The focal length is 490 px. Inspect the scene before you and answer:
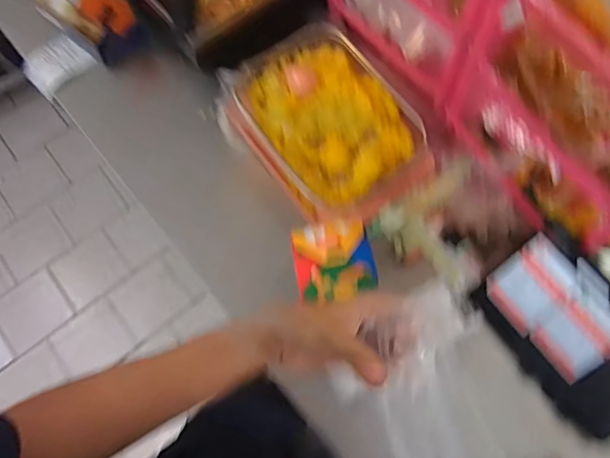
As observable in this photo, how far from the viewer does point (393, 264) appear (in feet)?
2.350

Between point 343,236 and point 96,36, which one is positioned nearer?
point 343,236

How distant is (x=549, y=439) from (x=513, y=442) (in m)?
0.047

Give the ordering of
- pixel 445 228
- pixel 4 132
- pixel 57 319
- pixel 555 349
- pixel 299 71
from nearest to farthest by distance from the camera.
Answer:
pixel 555 349, pixel 445 228, pixel 299 71, pixel 57 319, pixel 4 132

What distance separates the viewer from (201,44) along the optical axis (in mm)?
759

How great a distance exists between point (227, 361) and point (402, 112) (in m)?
0.498

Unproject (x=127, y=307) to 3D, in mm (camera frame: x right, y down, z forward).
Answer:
(-586, 256, 1696)

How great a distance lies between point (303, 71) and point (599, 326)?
568mm

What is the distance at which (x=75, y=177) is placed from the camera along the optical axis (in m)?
1.809

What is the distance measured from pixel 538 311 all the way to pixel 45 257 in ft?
5.428

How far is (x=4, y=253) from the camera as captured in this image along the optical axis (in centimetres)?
178.9

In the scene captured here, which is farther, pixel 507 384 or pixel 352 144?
pixel 352 144

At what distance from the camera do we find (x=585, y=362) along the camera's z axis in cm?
61.3

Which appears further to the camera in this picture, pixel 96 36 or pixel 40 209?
pixel 40 209

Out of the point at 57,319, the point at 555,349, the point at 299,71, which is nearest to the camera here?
the point at 555,349

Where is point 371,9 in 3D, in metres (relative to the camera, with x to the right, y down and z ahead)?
(0.118, -0.389, 0.850)

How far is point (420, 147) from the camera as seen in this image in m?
0.762

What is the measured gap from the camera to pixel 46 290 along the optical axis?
173.0cm

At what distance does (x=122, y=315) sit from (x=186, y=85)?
3.350 feet

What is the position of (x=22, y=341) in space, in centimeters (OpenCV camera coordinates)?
(-89.5, 35.3, 165.6)

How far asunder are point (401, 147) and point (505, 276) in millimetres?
262

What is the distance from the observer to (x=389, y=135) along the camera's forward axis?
0.787 meters

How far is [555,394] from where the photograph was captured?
0.651 meters
